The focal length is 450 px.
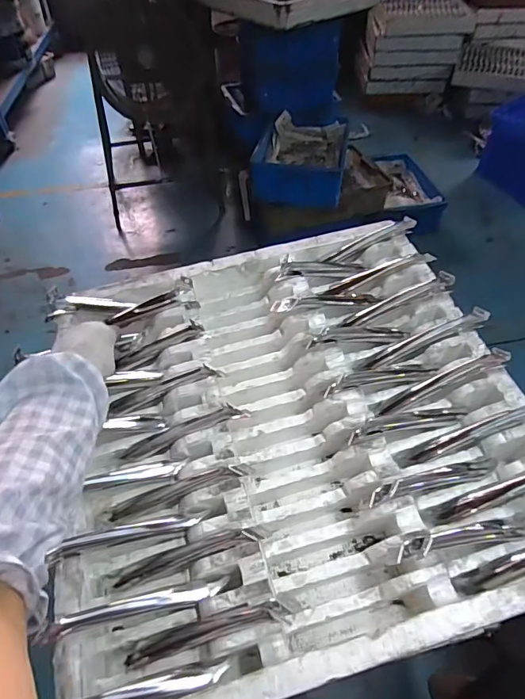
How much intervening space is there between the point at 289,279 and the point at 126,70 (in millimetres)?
2114

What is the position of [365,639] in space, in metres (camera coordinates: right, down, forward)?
(0.092, 0.261, 0.404)

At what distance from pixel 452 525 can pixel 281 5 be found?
1.644 meters

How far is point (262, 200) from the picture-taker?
169.4cm

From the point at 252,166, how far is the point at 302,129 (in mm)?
351

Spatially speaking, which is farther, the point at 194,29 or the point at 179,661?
the point at 194,29

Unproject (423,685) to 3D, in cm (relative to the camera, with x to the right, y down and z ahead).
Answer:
(37.0, 77.3, 103.3)

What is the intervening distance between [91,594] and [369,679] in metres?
0.886

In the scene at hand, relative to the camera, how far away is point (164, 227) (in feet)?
7.132

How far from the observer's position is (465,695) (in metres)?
0.621

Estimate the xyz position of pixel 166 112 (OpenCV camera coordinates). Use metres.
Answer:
(-0.443, -1.091, 2.062)

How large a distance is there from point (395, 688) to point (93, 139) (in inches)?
104.68

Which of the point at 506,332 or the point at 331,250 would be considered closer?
the point at 331,250

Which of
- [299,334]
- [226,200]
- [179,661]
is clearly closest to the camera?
[179,661]

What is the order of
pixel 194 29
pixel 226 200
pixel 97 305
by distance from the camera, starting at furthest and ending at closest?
pixel 226 200 → pixel 194 29 → pixel 97 305

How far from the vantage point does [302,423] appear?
0.559 meters

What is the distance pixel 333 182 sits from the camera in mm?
1617

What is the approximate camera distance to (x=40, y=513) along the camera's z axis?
359 millimetres

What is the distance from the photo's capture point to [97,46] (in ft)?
6.885

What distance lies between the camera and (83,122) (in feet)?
7.798

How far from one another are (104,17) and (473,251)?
197.5 cm

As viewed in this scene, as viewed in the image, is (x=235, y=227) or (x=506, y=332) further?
(x=235, y=227)

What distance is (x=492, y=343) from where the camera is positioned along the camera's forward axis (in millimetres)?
1718
